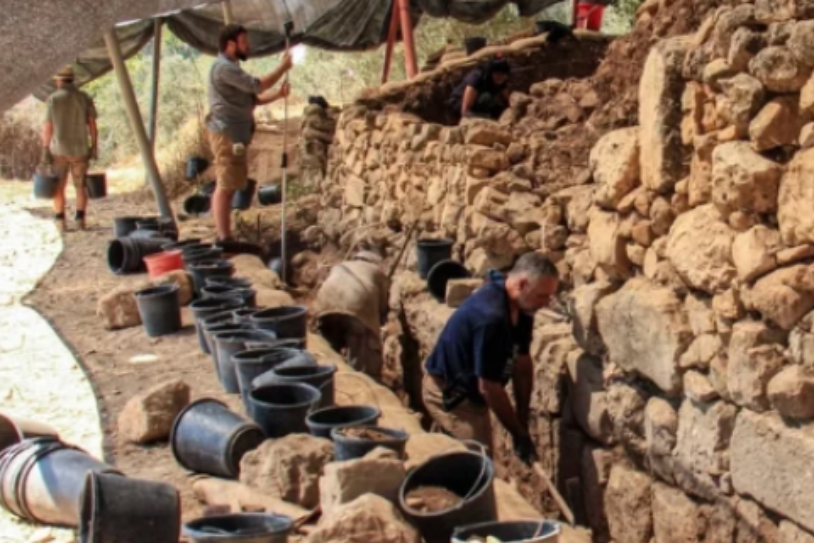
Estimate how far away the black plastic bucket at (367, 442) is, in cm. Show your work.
Endpoints: (333, 443), (408, 438)
Real size ~ 29.4 cm
Size in pixels = sqrt((408 - 333)**2 + (443 - 438)**2) = 75 px
Focal length ~ 1180 px
Depth = focal length * real size / size in pixels = 1180 * 29.4 / 75 = 462.6 cm
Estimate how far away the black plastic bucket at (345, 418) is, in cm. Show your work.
Endpoints: (308, 431), (378, 409)
Real size ~ 32.9 cm
Size in pixels = sqrt((378 - 308)**2 + (431 - 409)**2) = 73 px
Depth = focal length * real size / size in pixels = 1180 * 32.9 / 73 = 531.8 cm
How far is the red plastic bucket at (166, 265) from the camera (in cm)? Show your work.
Endpoints: (145, 268), (183, 257)
Real size ~ 33.2 cm
Size in pixels = sqrt((183 - 145)**2 + (268 - 257)**2) = 40 px
Depth = focal length * real size / size in pixels = 1180 * 33.2 / 40 = 979.4 cm
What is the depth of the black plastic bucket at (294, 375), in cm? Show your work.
Endpoints: (253, 381), (334, 386)
Real size ~ 40.5 cm
Size in pixels = sqrt((334 - 253)**2 + (386 - 381)**2) = 81 px
Depth = focal length * real size / size in pixels = 1180 * 40.5 / 81 = 590.0 cm
